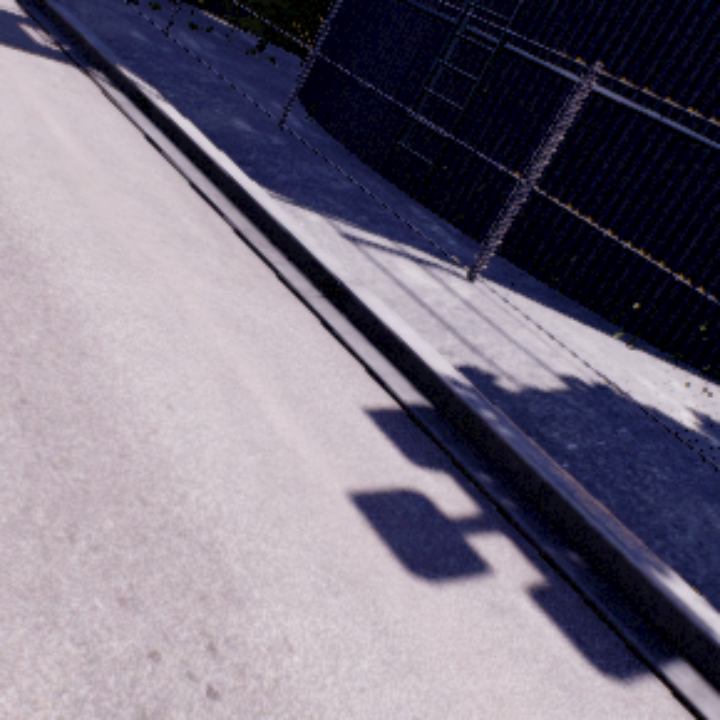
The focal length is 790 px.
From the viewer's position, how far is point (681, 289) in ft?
40.5

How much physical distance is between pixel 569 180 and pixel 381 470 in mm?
8297

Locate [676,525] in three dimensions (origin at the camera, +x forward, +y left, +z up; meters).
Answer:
(7.42, -2.69, -1.37)

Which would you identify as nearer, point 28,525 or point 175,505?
point 28,525

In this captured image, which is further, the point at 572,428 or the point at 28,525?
the point at 572,428

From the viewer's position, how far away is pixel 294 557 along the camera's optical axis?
4.48 metres

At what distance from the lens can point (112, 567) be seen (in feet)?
12.3

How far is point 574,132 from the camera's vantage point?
12.4 meters

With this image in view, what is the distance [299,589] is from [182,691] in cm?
99

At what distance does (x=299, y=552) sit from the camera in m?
4.54

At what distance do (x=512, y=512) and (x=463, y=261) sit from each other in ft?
20.4

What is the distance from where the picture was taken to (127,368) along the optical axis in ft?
17.1

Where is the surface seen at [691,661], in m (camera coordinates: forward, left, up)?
(5.51, -2.05, -1.85)

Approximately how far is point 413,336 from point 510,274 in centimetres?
537

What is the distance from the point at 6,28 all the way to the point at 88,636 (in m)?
11.2

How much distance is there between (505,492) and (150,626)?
3.30 metres

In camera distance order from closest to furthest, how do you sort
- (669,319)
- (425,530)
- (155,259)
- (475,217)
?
(425,530) < (155,259) < (669,319) < (475,217)

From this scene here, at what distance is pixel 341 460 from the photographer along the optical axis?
18.3ft

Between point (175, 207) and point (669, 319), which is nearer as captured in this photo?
point (175, 207)

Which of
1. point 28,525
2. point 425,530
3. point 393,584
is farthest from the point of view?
point 425,530

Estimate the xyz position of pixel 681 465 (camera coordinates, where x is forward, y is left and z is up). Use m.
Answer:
(8.54, -3.17, -0.99)

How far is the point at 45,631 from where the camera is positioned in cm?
329

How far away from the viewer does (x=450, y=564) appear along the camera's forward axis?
519cm
